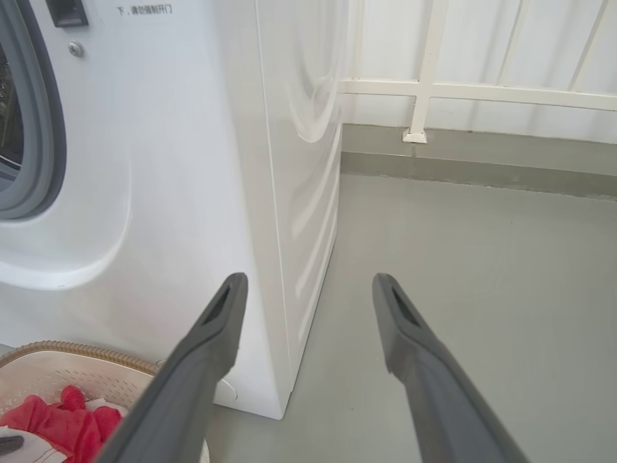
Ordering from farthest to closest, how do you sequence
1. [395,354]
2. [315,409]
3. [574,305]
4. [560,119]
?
[560,119]
[574,305]
[315,409]
[395,354]

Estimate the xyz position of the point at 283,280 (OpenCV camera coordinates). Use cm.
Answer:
(-2.6, 4.9, 31.9)

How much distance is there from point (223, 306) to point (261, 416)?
0.418 m

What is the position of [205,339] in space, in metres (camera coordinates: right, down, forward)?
(-0.026, 0.027, 0.076)

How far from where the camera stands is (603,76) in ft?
3.119

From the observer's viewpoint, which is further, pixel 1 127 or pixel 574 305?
pixel 574 305

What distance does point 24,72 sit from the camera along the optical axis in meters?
0.200

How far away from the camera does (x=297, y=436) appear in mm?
410

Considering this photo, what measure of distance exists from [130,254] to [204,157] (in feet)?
0.421

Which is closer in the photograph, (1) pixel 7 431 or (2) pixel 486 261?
(1) pixel 7 431

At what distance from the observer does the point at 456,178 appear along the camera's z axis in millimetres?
993

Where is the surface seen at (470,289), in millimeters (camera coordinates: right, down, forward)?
(325, 116, 640)

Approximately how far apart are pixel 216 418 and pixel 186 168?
0.384 metres

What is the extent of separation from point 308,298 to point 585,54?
101.9cm

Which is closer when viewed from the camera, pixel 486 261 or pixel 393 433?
pixel 393 433

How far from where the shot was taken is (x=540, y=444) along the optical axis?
39.6cm

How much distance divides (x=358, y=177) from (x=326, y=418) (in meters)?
0.782

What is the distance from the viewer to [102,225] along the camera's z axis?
0.269 metres

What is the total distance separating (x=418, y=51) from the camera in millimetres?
1016

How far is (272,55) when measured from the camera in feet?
0.689

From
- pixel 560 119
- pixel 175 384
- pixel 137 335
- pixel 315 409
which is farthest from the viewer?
pixel 560 119

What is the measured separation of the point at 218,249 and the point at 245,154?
0.076m

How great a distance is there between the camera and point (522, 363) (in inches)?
19.61
